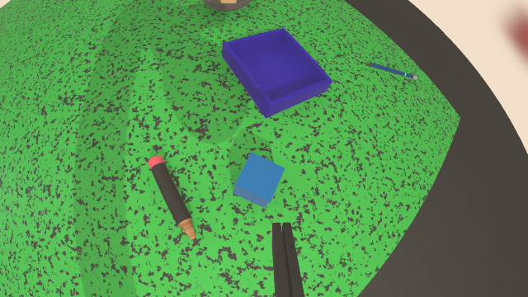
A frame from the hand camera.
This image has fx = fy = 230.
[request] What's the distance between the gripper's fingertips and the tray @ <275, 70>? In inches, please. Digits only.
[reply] 9.5
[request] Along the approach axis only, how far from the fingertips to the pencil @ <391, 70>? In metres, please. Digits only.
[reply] 0.288
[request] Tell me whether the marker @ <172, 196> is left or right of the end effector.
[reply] left
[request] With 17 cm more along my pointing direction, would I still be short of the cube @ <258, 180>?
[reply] No
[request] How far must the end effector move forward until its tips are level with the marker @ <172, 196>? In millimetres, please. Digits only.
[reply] 83
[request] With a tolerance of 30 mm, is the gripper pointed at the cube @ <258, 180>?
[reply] Yes
